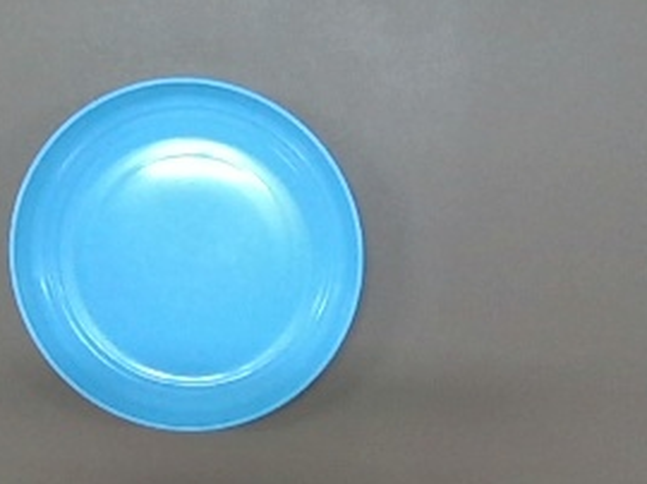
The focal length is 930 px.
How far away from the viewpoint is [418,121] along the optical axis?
0.545 meters

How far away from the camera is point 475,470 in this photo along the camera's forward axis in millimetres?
557

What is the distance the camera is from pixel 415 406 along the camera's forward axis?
1.816ft

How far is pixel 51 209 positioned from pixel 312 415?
0.631 feet

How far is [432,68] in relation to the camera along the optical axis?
0.544 m

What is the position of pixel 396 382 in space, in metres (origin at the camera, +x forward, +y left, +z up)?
(0.552, -0.044, -0.084)

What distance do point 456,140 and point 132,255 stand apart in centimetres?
19.6

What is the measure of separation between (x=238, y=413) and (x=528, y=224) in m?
0.201

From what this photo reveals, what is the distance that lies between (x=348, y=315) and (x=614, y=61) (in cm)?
20.9

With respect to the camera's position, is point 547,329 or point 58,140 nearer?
point 58,140

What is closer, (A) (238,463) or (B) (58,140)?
(B) (58,140)

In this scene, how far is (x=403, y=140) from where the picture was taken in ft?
1.789

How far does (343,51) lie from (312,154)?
0.207 ft

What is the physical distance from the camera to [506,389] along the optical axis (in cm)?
55.5

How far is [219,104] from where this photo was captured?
526 millimetres

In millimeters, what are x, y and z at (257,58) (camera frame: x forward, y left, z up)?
(539, 37, 101)

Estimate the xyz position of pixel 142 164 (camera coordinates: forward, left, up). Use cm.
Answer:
(53.2, 10.2, 4.3)

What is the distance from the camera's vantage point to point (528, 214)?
0.551m

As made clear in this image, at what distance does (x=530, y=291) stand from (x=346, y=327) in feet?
0.375

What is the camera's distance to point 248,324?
0.537 metres
